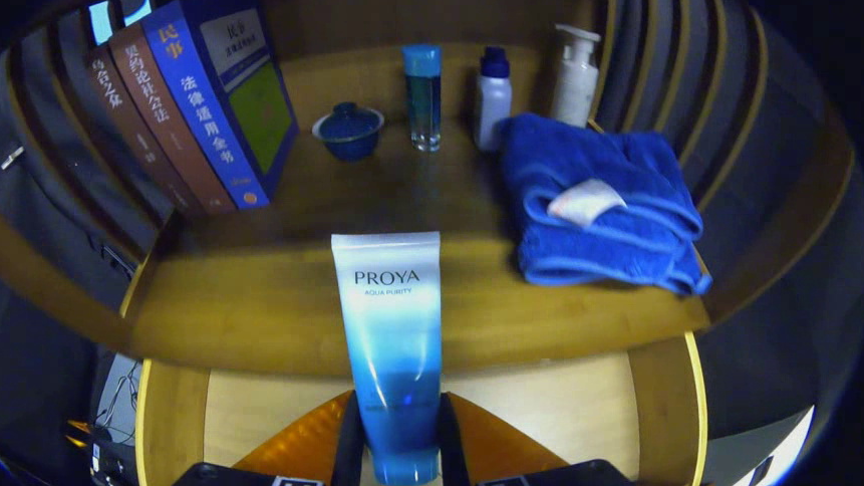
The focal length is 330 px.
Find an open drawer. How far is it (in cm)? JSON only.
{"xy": [556, 405], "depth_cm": 28.0}
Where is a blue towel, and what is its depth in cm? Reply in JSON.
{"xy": [607, 200], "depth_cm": 18.4}
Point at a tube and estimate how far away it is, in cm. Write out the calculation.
Position in the image: (392, 344)
Edges: (350, 362), (440, 359)
Apparent size = √((440 - 350)² + (362 - 359)²) = 90 px
Actual size ≈ 3.2 cm
Distance from the camera = focal length × actual size / apparent size = 330 × 3.2 / 90 = 11.7 cm
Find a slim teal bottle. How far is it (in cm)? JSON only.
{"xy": [422, 92], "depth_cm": 27.8}
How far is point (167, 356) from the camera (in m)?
0.217
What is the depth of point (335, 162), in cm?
35.1
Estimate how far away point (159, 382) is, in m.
0.231
